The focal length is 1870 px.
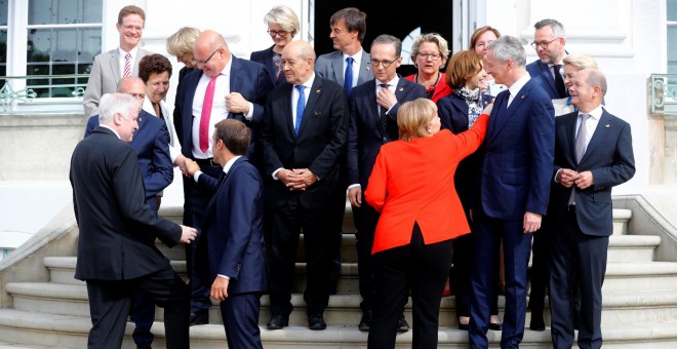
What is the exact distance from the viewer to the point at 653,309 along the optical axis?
13344mm

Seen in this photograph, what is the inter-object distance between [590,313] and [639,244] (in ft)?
9.27

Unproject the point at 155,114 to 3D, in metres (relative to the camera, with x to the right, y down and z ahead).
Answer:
(-1.32, -0.43, 13.49)

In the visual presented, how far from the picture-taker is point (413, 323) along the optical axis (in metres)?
11.3

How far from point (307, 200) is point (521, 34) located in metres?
6.10

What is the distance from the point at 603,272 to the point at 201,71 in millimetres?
3264

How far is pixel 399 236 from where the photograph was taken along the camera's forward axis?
10914mm

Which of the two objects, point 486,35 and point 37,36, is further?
point 37,36

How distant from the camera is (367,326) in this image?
1262 cm

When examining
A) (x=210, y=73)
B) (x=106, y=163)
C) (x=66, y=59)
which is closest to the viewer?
(x=106, y=163)

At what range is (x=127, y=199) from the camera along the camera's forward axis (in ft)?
35.4

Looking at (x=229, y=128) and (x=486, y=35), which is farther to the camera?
(x=486, y=35)

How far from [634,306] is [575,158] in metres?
1.55

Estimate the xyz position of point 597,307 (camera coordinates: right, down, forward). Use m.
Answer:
(1.64, 0.84, 11.89)

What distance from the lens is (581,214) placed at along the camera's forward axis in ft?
39.1

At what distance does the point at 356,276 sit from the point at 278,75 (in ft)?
5.46

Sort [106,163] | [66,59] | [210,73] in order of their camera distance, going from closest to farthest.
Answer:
[106,163]
[210,73]
[66,59]

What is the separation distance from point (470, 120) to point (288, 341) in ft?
6.34

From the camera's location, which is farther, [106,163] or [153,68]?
[153,68]

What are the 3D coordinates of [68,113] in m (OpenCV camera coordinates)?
(-2.77, -0.63, 19.22)

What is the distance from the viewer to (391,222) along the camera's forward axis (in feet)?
36.1

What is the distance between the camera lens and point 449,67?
1267 centimetres

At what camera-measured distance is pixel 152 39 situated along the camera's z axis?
18641 millimetres
